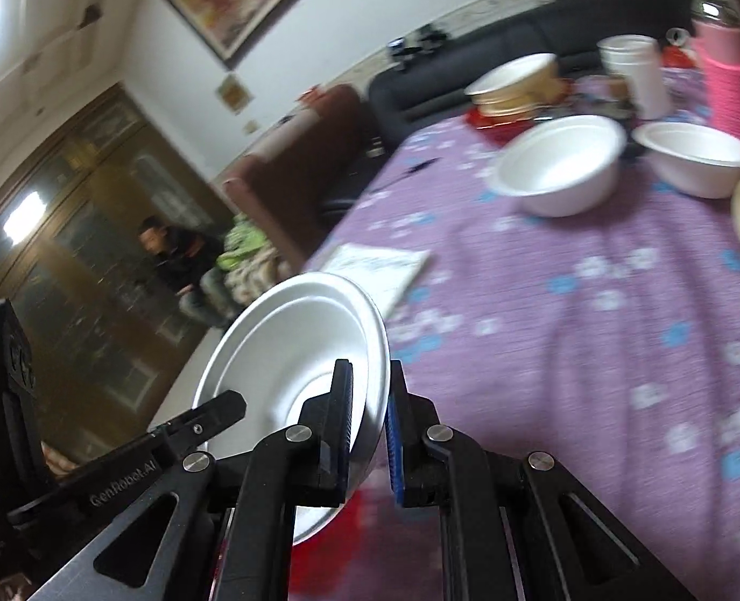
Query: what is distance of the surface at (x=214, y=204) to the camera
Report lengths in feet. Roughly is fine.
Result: In this image, the depth of the surface at (x=214, y=204) is roughly 10 ft.
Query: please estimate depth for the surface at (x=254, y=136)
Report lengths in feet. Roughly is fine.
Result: The surface at (x=254, y=136) appears at a camera distance of 8 ft.
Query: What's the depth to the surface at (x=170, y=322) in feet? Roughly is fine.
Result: The camera's distance to the surface at (x=170, y=322) comes out to 9 ft.
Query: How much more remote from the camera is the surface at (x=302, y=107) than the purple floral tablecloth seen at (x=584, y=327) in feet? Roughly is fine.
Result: The surface at (x=302, y=107) sits deeper in the scene than the purple floral tablecloth seen at (x=584, y=327), by 4 ft.
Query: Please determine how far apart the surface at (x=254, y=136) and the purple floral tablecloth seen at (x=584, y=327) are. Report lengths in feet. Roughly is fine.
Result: The distance of the surface at (x=254, y=136) from the purple floral tablecloth seen at (x=584, y=327) is about 9 ft.
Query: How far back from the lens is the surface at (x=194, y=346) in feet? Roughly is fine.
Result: Looking through the camera, the surface at (x=194, y=346) is about 9 ft away.
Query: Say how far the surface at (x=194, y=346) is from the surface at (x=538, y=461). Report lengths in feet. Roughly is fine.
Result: As the crow flies, the surface at (x=194, y=346) to the surface at (x=538, y=461) is 11 ft.
